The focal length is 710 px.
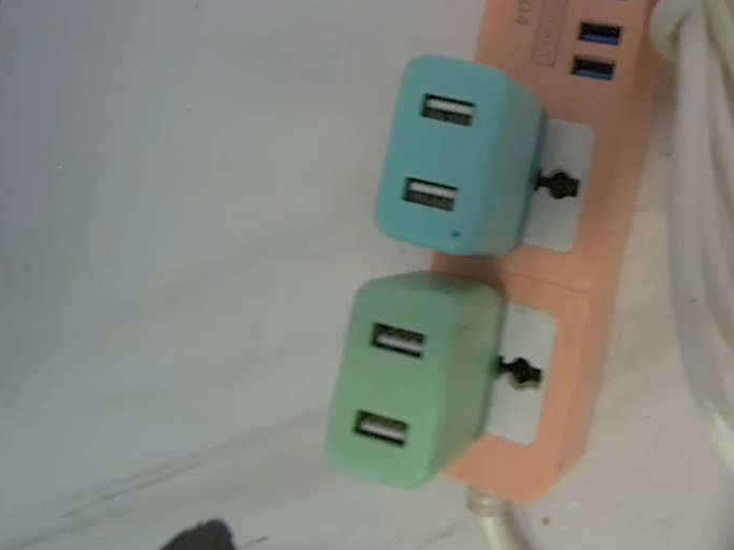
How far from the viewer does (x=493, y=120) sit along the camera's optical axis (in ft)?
0.505

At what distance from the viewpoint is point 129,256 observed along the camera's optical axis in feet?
1.035

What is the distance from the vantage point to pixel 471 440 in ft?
0.619

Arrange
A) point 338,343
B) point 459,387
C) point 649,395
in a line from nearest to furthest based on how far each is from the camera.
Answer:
point 459,387
point 649,395
point 338,343

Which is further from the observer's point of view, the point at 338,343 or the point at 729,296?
the point at 338,343

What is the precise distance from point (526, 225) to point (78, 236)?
0.668ft

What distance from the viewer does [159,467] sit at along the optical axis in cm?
30.5

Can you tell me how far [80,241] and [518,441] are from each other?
0.207 m

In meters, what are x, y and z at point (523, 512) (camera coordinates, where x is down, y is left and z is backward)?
(0.069, -0.050, -0.230)

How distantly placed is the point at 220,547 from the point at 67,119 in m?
0.266

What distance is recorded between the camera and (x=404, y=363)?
165mm

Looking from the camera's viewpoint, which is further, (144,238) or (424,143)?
(144,238)

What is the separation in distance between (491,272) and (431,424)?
0.174 feet

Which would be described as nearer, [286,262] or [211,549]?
[211,549]

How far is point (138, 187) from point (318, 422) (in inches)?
4.57

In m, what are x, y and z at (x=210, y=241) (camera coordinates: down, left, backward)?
(-0.014, 0.054, -0.295)

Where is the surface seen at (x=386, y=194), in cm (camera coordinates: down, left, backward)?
(-1.7, -0.5, -16.6)

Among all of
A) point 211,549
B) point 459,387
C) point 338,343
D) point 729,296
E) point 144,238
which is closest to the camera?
point 211,549

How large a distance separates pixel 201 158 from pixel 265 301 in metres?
0.059

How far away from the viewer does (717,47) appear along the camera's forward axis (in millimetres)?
170

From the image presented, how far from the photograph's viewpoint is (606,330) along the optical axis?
21.0cm

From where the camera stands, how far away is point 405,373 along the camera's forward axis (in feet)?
0.541

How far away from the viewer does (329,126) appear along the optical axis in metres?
0.268
